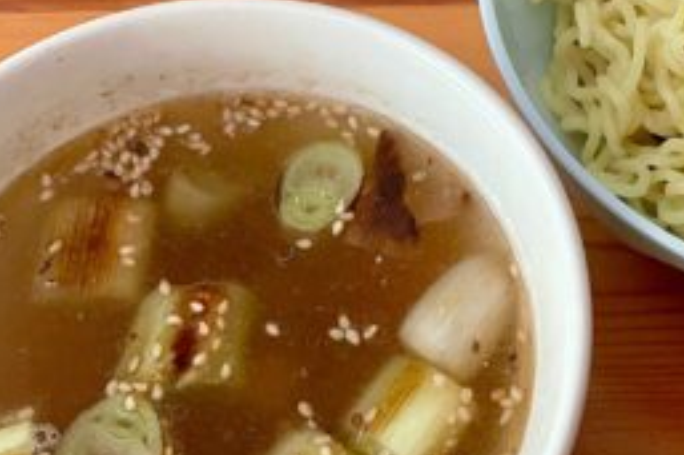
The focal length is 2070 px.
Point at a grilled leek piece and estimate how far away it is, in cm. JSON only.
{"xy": [190, 336], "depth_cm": 42.0}
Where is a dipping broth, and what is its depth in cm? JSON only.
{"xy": [214, 392], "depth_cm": 41.8}
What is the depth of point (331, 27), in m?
0.41
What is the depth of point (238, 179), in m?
0.44
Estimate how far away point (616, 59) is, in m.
0.48
